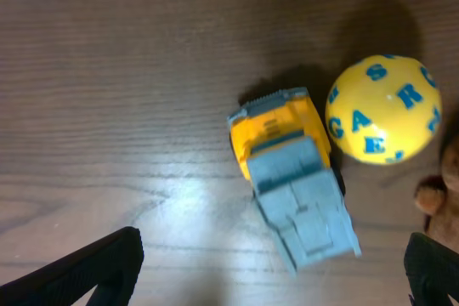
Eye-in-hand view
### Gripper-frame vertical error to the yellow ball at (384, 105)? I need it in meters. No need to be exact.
It's 0.03 meters up.

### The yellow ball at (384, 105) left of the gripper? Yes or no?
no

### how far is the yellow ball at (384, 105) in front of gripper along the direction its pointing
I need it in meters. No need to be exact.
0.07 meters ahead.

